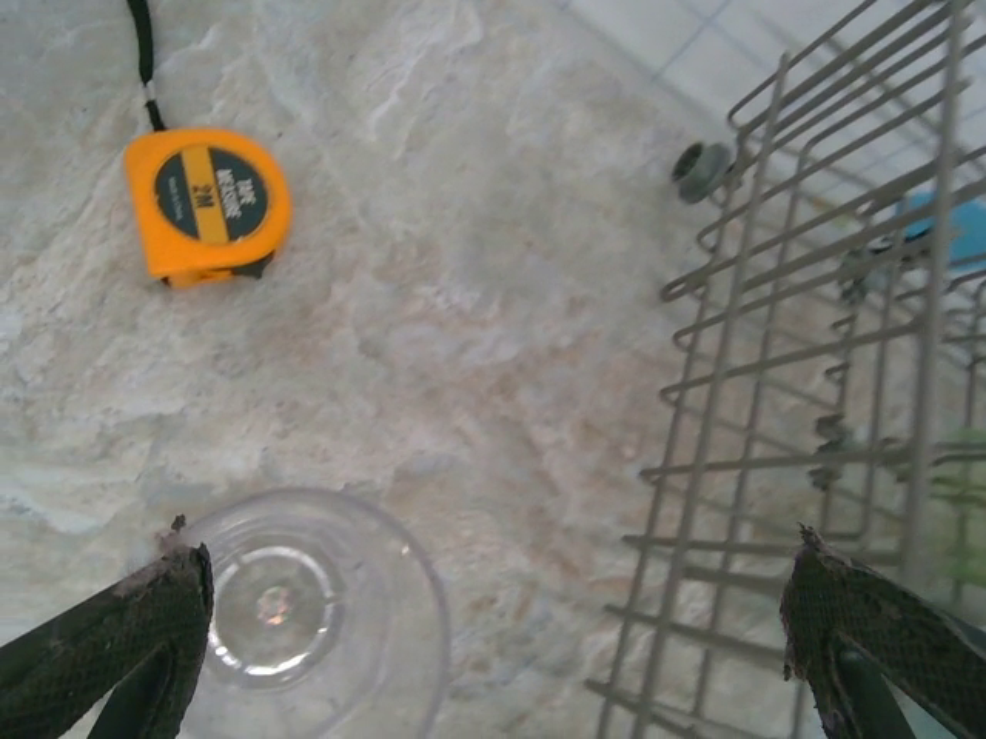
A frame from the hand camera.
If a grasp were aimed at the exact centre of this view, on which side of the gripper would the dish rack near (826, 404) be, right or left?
Right.
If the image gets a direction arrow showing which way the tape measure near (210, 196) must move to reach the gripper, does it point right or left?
Right.
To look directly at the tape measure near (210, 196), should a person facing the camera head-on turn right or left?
Right.
